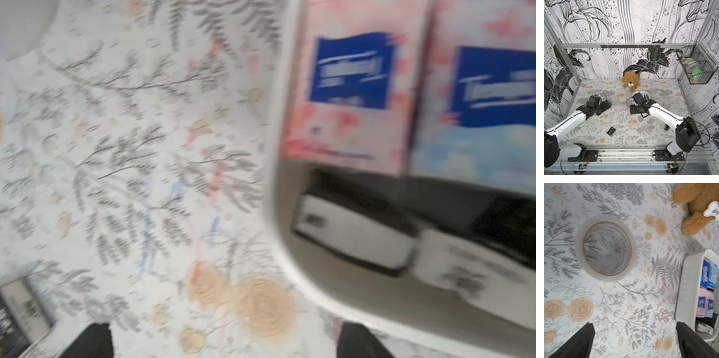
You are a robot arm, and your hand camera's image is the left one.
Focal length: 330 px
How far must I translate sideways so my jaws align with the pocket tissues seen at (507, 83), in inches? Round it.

right 4 in

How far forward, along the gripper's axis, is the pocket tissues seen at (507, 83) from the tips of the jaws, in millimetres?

around 59 mm

